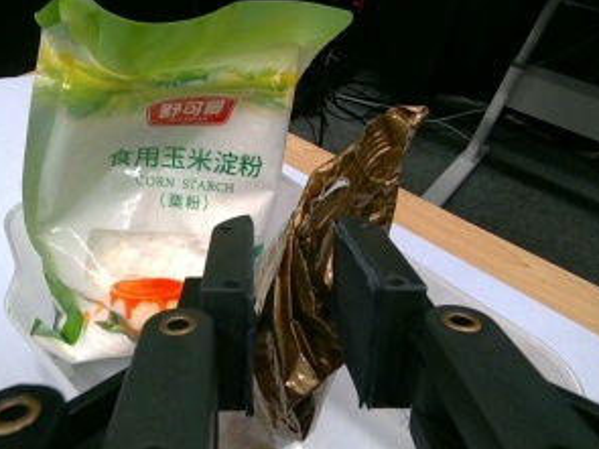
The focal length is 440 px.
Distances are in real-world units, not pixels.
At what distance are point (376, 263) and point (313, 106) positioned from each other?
1.79 meters

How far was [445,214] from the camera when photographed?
423 millimetres

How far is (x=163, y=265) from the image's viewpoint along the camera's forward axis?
0.21 m

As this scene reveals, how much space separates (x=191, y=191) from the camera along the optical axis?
209 mm

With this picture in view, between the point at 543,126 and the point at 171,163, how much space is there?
6.564 feet

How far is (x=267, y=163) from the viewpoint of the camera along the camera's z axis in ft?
0.71

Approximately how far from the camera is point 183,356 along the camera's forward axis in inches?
2.42

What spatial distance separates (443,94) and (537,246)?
844 mm

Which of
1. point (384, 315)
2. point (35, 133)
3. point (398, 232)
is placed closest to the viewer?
point (384, 315)

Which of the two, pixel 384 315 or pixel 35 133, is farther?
pixel 35 133

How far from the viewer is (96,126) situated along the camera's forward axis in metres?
0.17

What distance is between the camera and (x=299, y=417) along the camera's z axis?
0.10 metres

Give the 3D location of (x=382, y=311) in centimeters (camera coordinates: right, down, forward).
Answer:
(1.4, 1.5, 7.5)

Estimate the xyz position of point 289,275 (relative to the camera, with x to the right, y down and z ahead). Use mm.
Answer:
(-2, 11, 98)

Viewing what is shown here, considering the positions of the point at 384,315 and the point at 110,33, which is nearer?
the point at 384,315

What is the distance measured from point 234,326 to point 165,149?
0.465 ft

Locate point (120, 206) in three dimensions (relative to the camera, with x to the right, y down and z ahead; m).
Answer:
(-0.084, -0.009, 0.201)

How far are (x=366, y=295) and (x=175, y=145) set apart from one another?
14.6cm

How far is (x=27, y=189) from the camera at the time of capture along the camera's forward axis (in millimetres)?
181

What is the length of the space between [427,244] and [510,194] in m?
1.40

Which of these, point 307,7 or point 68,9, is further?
point 307,7

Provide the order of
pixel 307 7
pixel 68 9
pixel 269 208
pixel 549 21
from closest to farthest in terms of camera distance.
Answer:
pixel 68 9, pixel 307 7, pixel 269 208, pixel 549 21

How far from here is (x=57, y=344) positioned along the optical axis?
21.4cm
